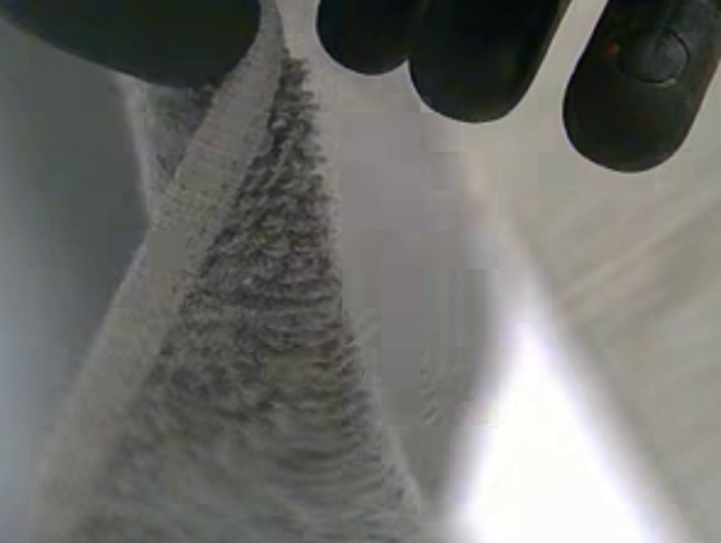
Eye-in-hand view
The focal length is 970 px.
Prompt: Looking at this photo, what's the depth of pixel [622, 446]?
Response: It's 65.2 centimetres away.

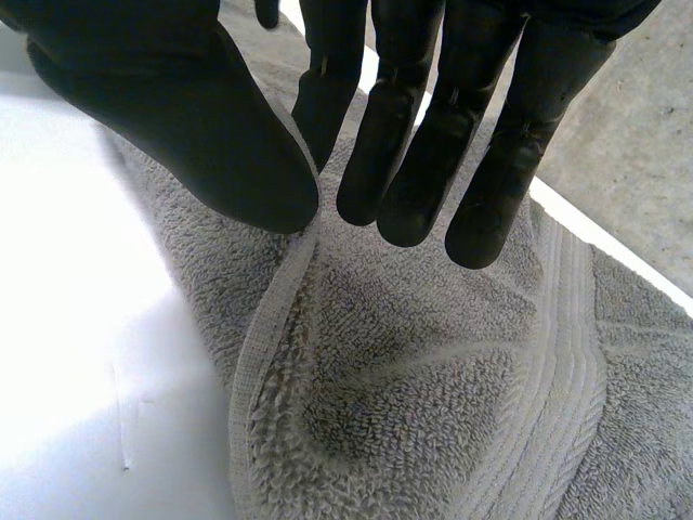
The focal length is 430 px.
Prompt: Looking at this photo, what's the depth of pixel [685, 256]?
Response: It's 51.7 centimetres away.

